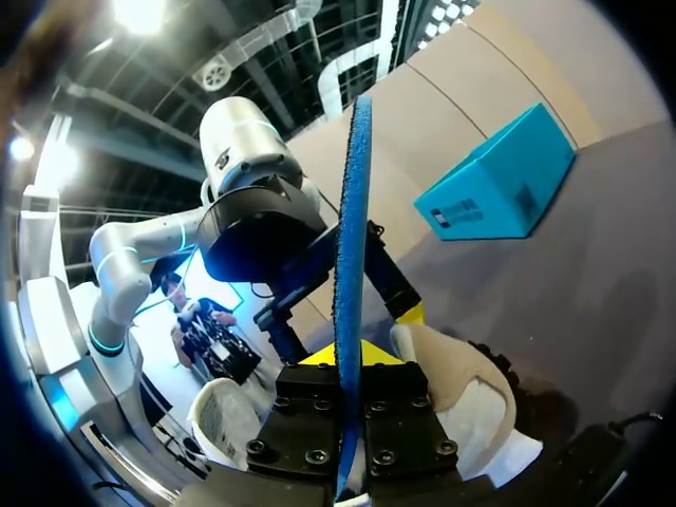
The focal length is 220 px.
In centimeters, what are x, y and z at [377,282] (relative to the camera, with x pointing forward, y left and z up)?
(14.9, -1.6, -1.5)

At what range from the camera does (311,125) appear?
5.088m

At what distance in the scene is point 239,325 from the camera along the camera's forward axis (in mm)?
1757

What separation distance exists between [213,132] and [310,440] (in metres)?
0.284

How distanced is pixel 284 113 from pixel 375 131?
14.586ft

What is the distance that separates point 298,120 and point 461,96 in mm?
4877

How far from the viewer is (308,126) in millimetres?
5105

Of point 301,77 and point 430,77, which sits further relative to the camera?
point 301,77

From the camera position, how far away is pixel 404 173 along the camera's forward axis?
1.687m

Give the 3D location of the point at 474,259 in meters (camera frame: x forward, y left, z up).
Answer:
(0.361, -0.220, 0.001)

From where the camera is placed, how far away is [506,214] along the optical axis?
0.281 m

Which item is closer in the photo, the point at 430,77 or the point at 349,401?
the point at 349,401

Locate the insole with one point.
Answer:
(351,265)

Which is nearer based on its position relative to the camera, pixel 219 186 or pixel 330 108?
pixel 219 186

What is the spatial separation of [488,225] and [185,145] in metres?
5.576

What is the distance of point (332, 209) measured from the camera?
1600mm

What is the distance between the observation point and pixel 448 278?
15.40 inches

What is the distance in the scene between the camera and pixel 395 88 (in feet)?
4.856
